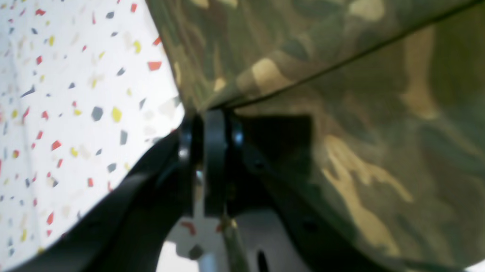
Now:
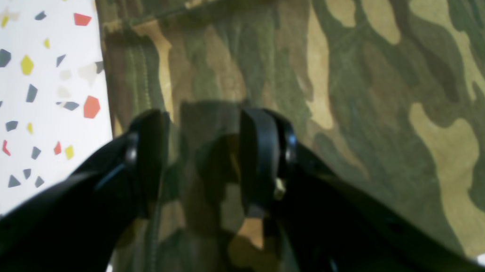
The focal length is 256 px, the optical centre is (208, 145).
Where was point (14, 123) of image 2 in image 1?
[114, 165]
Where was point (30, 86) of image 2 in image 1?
[122, 130]
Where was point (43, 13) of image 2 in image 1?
[122, 69]
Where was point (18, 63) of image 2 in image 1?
[109, 114]
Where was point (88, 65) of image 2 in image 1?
[166, 102]
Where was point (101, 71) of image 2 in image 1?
[178, 105]
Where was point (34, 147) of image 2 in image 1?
hidden
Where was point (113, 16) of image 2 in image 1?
[181, 55]
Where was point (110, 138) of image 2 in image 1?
hidden
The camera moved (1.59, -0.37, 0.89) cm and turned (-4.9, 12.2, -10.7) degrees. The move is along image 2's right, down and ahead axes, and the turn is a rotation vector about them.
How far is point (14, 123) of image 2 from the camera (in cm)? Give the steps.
Same point in image 1: (114, 165)
Lens distortion: small
Without the rotation = (114, 165) rotated by (4.9, -12.2, 10.7) degrees = (46, 119)
Disparity in x = 46 - 14 = 32 px
Pixels from centre = 46 - 208 = -162 px
Depth = (focal length · move right - pixels from centre · move ahead) / disparity = (256 · 1.59 - (-162) · 0.89) / 32 = (407.04 - (-144.18)) / 32 = 551.22 / 32 = 17.2 cm
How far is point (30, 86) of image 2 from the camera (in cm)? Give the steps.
Same point in image 1: (122, 130)
Lens distortion: small
Without the rotation = (122, 130) rotated by (4.9, -12.2, 10.7) degrees = (62, 82)
Disparity in x = 62 - 30 = 32 px
Pixels from centre = 62 - 208 = -146 px
Depth = (focal length · move right - pixels from centre · move ahead) / disparity = (256 · 1.59 - (-146) · 0.89) / 32 = (407.04 - (-129.94)) / 32 = 536.98 / 32 = 16.8 cm
